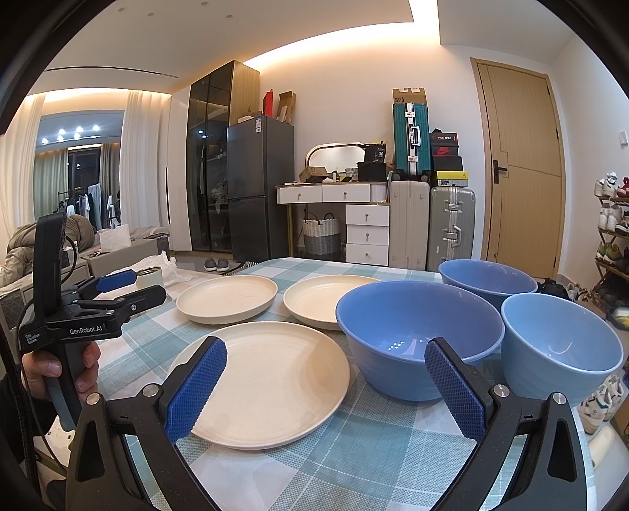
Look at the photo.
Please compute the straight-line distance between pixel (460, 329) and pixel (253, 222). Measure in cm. 245 centimetres
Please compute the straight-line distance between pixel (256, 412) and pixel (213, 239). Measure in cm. 320 centimetres
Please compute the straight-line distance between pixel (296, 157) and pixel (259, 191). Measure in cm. 67 centimetres
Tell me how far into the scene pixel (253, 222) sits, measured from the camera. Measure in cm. 244 centimetres
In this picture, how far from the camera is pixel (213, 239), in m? 3.00 metres
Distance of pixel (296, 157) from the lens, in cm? 257 centimetres
